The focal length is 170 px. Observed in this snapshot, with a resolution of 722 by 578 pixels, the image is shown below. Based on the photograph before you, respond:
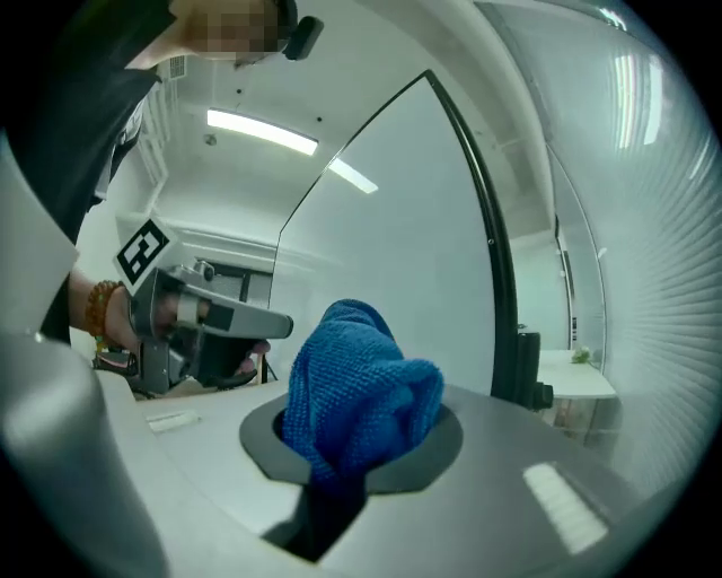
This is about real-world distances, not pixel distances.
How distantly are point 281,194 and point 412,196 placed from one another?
289.8cm

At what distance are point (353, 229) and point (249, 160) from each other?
2677 mm

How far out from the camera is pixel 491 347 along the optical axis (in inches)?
5.71

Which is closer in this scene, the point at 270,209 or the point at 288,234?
the point at 288,234

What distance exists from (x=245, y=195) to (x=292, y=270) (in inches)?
93.24

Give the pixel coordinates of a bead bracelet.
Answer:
(100, 311)

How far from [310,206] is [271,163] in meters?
2.165

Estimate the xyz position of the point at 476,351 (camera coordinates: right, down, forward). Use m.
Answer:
(0.129, 0.077, 0.157)

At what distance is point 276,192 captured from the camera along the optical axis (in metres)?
2.440

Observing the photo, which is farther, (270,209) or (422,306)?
(270,209)

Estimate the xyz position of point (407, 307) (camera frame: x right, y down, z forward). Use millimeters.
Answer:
(72, 39, 241)

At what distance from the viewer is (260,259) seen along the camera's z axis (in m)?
2.413

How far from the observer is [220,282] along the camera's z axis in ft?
7.376

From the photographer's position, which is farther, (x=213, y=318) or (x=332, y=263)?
(x=332, y=263)

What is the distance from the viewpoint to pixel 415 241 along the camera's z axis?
0.245 meters

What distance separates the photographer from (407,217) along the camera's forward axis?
0.264 m

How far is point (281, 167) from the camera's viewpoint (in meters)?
2.086

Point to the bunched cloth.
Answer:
(354, 384)

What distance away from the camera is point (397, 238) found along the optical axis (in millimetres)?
277
